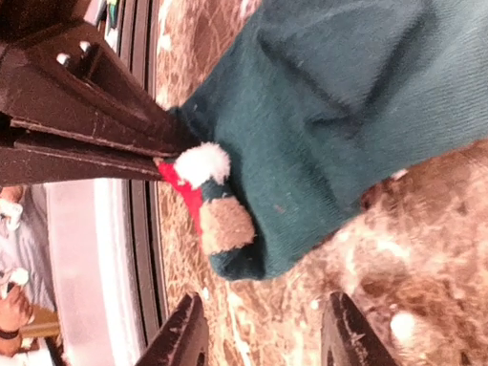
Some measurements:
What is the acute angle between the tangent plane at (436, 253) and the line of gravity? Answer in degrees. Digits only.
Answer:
90
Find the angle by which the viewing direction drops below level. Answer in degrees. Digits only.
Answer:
41
